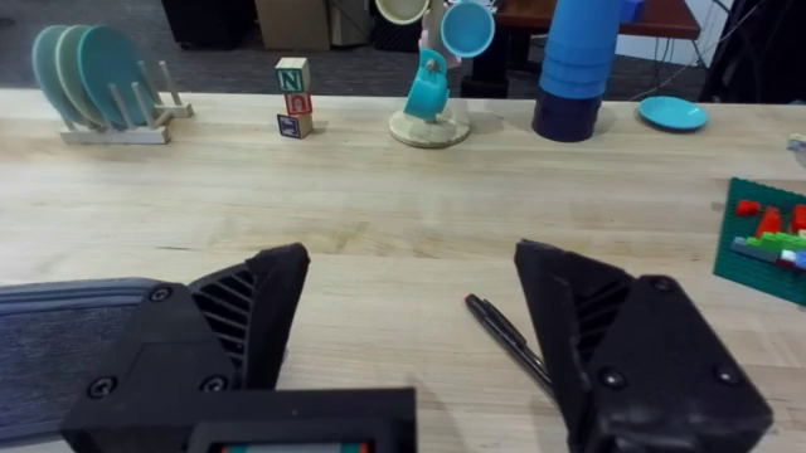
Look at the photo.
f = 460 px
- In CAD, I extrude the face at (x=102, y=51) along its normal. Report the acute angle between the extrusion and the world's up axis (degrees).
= 77
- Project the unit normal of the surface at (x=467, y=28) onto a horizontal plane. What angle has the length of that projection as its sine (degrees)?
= 86
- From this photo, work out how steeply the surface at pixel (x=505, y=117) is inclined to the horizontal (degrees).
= 0
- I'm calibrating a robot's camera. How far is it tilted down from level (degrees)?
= 41
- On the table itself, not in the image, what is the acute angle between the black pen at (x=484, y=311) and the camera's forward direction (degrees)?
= 31
